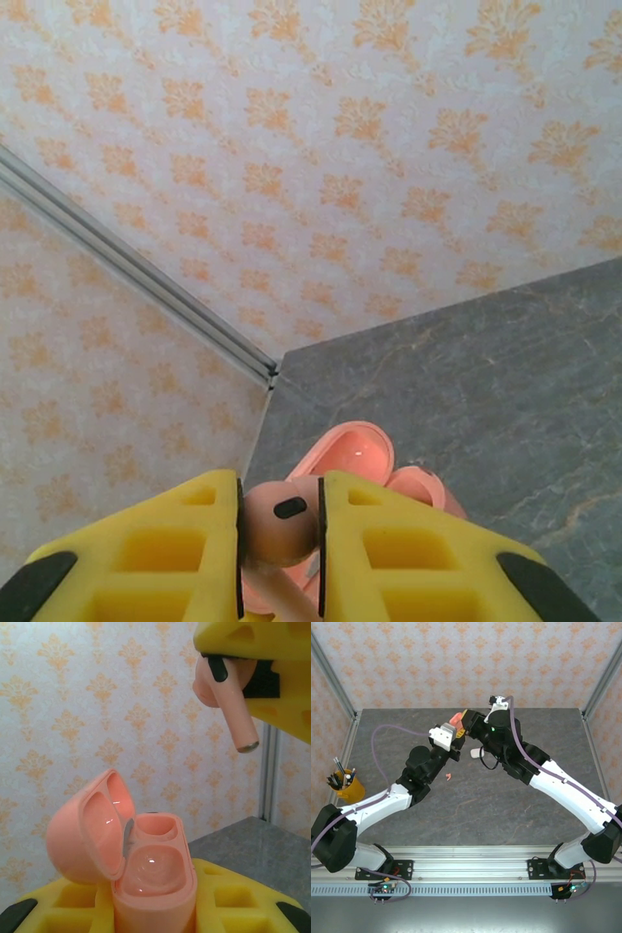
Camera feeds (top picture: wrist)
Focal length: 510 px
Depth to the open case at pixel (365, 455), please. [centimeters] I'd estimate 14.8 centimeters.
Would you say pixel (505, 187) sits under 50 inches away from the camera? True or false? True
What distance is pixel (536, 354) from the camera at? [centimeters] It's about 55.2 centimeters away.
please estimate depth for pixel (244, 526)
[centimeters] I'd estimate 7.9 centimeters.
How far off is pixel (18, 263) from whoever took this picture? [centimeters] About 65.6 centimeters.
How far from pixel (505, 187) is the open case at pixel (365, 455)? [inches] It's about 17.8 inches.
